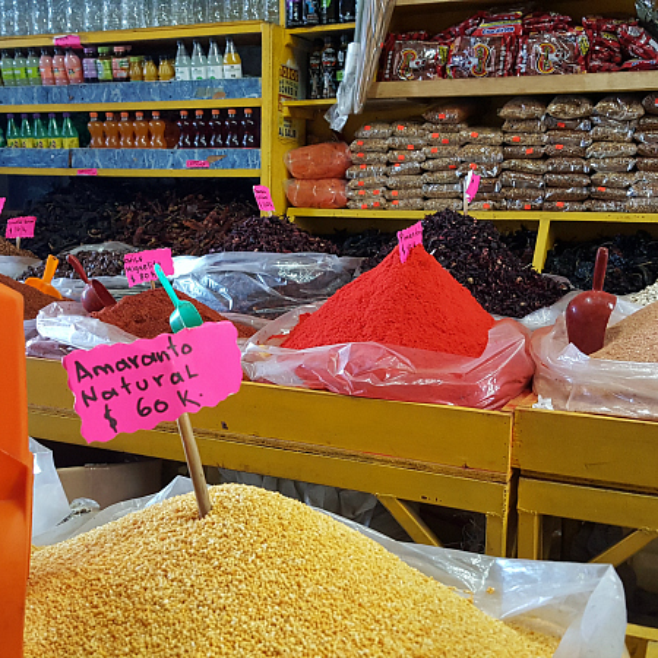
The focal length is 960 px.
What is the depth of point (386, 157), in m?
3.814
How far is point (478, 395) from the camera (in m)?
1.787
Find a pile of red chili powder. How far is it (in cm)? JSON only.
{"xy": [399, 310], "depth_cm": 195.7}
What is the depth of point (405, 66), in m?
3.751
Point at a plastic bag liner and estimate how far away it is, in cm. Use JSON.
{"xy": [395, 367], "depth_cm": 183.2}
